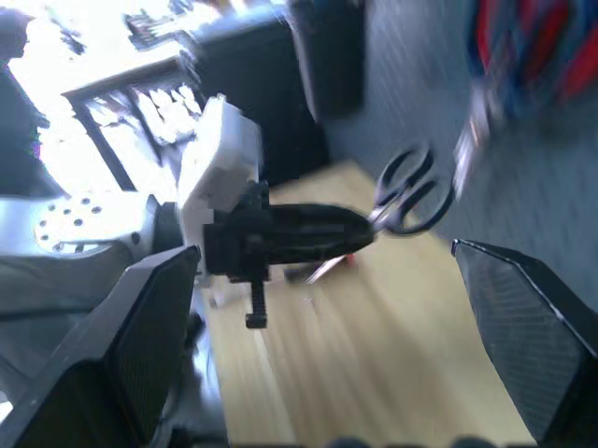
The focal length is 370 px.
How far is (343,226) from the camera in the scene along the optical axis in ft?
0.757

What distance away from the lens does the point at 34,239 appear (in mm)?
220

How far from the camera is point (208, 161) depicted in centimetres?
17.6

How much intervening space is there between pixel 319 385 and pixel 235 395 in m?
0.080

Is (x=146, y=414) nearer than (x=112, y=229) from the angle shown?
Yes

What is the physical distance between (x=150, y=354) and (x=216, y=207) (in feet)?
0.434

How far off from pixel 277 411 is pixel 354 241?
189 mm

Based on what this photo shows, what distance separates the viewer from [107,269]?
0.224 metres

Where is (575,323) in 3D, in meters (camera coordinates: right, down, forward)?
(0.048, 0.017, 0.063)

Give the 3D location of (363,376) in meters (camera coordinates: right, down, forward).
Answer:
(0.063, 0.140, 0.336)

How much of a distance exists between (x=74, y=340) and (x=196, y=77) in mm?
706

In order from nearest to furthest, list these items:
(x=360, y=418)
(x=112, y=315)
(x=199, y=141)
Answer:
(x=112, y=315)
(x=199, y=141)
(x=360, y=418)

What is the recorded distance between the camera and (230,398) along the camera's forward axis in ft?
1.132

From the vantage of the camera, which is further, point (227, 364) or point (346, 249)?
point (227, 364)

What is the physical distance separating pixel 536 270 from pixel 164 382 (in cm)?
8.3

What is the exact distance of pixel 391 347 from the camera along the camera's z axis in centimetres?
35.3

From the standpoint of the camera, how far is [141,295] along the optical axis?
7.2 centimetres

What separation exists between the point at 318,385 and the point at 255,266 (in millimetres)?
177

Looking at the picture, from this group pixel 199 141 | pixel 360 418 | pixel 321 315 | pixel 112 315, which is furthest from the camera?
pixel 321 315

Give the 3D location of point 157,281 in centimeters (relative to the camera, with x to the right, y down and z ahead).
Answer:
(-2.9, 1.2, 7.7)

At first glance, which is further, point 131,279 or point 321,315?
point 321,315

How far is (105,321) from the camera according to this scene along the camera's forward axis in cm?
6.6

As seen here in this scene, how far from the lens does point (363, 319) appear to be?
385 millimetres
